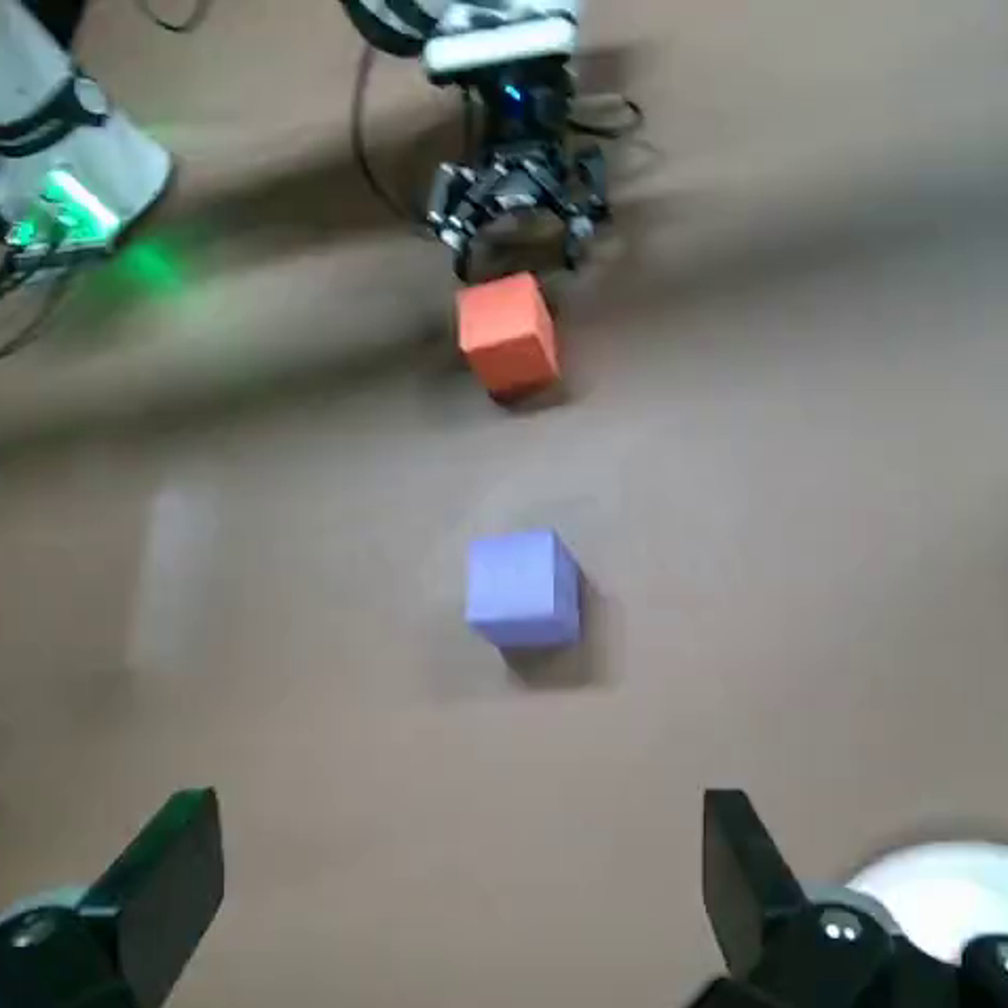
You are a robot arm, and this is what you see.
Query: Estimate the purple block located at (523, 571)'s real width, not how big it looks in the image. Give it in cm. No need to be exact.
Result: 8 cm
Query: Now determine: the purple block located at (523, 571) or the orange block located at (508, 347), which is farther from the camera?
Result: the orange block
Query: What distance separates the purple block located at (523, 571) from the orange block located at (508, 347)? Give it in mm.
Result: 189 mm
